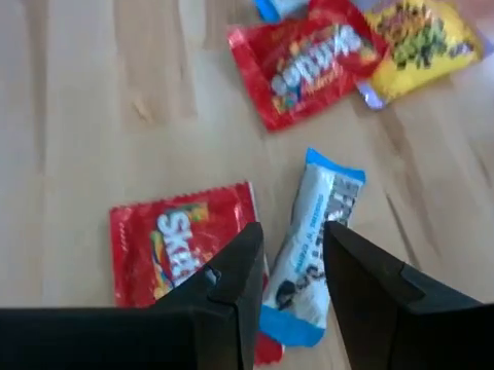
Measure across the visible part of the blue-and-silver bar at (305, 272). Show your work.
Physical size: about 8.9 cm
Opposite edges: (285, 346), (335, 163)
Size in the image = sqrt((335 - 285)^2 + (346 - 163)^2) = 190 px
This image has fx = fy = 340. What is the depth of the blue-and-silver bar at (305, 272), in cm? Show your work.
Depth = focal length * physical size / size in the image = 340 * 8.9 / 190 = 15.9 cm
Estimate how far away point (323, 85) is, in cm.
18.3
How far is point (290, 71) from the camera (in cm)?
18.6
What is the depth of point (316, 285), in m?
0.14
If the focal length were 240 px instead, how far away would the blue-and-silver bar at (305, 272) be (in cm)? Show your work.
Depth = focal length * physical size / size in the image = 240 * 8.9 / 190 = 11.2 cm
